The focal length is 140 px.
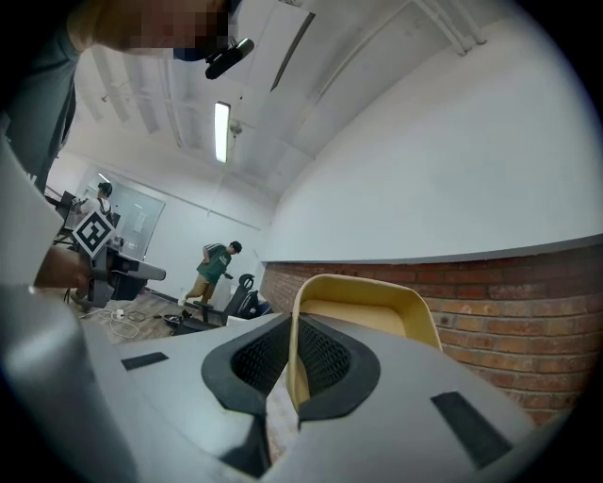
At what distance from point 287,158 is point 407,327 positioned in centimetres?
272.4

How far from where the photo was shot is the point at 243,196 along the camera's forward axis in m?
3.242

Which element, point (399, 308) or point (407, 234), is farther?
point (407, 234)

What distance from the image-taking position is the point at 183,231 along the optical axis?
2554mm

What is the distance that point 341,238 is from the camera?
3.096ft

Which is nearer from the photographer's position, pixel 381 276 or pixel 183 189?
pixel 381 276

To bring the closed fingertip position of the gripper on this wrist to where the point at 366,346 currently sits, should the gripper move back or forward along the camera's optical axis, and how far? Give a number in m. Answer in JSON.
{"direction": "back", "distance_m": 0.046}

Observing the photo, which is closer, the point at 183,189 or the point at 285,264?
the point at 285,264

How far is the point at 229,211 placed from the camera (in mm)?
3069

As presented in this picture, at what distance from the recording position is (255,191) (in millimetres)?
3400

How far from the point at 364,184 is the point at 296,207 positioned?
1305 millimetres

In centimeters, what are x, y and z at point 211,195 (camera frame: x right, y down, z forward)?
(-203.4, -106.0, 289.1)

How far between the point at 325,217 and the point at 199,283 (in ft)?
7.651

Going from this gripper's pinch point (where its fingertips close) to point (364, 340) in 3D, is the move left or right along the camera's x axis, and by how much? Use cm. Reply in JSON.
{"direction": "right", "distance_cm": 4.4}

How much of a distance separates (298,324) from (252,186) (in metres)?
3.767

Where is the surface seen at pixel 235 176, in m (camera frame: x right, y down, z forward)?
(-1.599, -1.605, 3.166)

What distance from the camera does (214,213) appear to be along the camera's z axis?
9.521 ft

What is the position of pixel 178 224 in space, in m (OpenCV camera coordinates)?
(-2.620, -0.381, 2.515)

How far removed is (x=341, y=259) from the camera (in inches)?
34.38

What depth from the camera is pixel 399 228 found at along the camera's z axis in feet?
1.901

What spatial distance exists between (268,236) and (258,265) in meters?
0.712

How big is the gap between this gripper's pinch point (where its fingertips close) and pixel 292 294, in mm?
1574

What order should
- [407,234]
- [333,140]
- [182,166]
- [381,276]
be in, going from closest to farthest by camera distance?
[407,234] → [381,276] → [333,140] → [182,166]

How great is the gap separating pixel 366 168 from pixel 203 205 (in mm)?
3272

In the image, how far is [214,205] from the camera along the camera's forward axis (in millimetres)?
2912

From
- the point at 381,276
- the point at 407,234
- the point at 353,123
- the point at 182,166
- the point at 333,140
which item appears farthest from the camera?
the point at 182,166

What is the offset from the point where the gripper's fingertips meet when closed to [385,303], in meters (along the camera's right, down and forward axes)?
(0.111, 0.022, 0.042)
